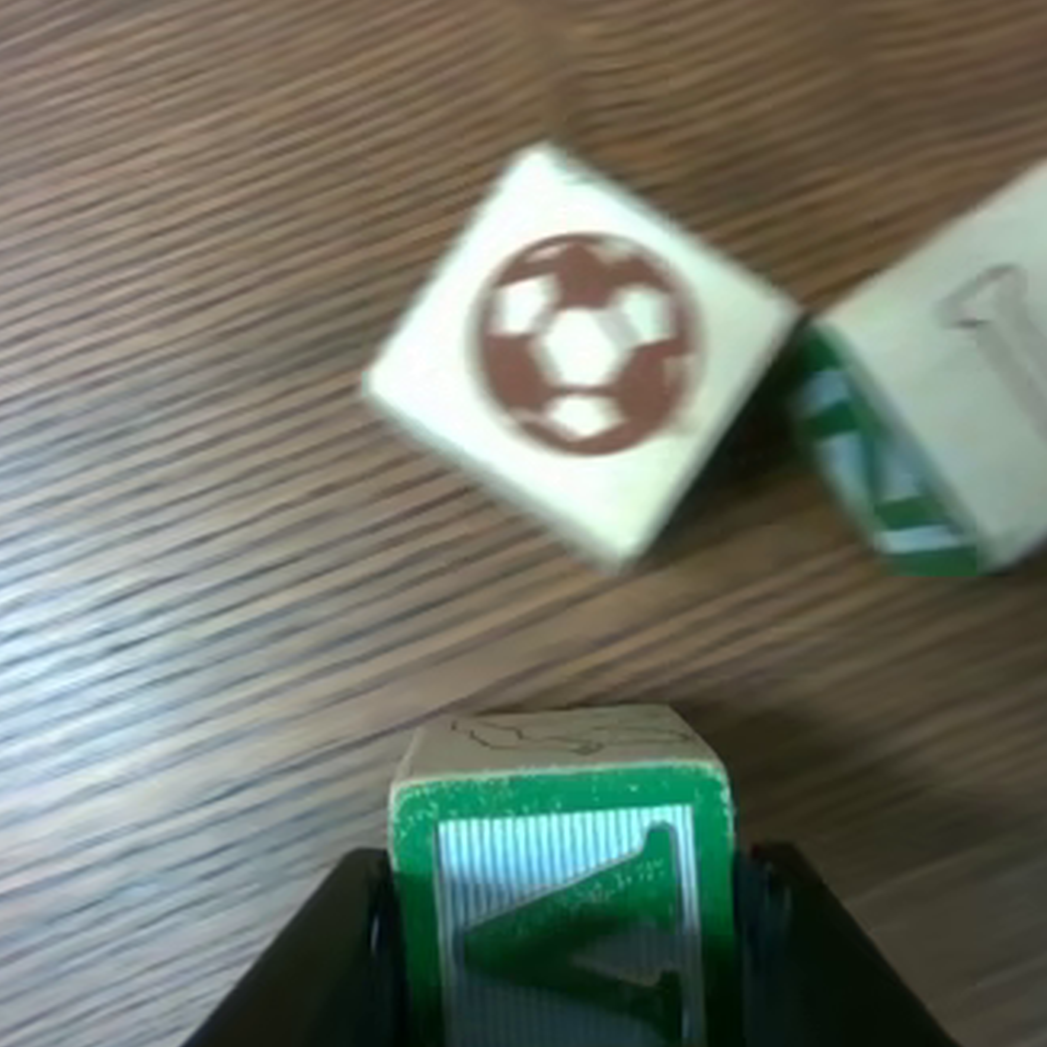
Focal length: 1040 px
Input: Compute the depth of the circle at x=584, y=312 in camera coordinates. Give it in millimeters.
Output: That's 99 mm.
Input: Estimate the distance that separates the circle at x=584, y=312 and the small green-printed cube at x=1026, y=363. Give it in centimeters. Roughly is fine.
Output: Close to 4 cm.
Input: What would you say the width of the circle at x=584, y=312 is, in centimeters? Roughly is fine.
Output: 2 cm
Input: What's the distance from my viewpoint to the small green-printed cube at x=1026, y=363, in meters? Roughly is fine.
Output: Approximately 0.10 m.
